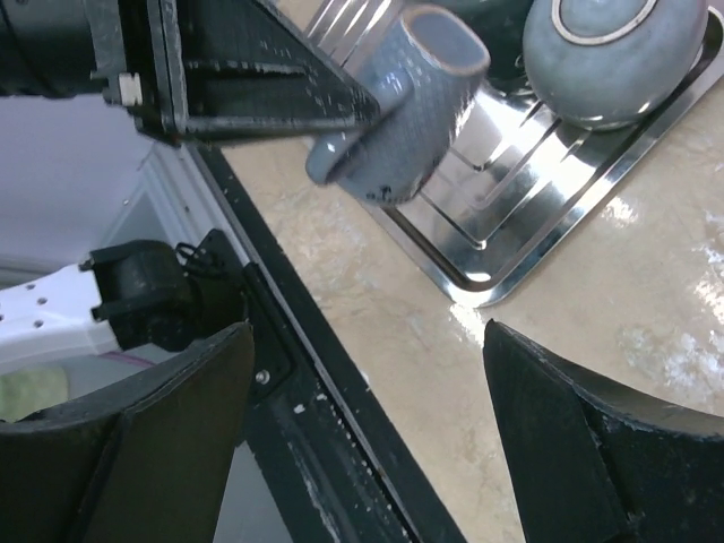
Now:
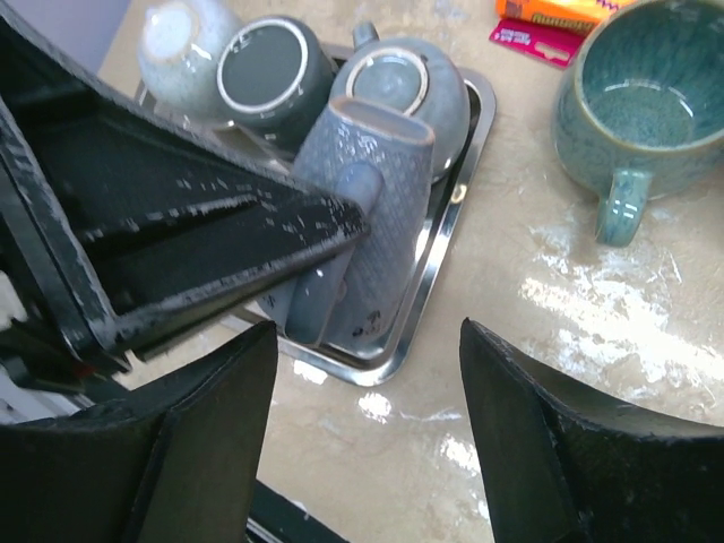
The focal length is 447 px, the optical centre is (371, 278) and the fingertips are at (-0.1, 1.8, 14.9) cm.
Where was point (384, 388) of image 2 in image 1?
[474, 312]
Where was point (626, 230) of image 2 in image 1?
out of view
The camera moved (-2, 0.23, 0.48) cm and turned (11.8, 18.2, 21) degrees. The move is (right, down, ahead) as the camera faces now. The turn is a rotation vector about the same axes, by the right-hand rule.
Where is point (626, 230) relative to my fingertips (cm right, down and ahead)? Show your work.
In image 1: out of view, so can't triangulate
Depth ≈ 24.5 cm
Right of the camera ≈ 14.2 cm
Down from the camera ≈ -2.7 cm
From the fingertips = (right, down, depth) − fingertips = (14.2, -2.7, 24.5) − (-0.1, 1.8, 14.9) = (14.3, -4.5, 9.6) cm
If I closed now, would that point be between the fingertips? no
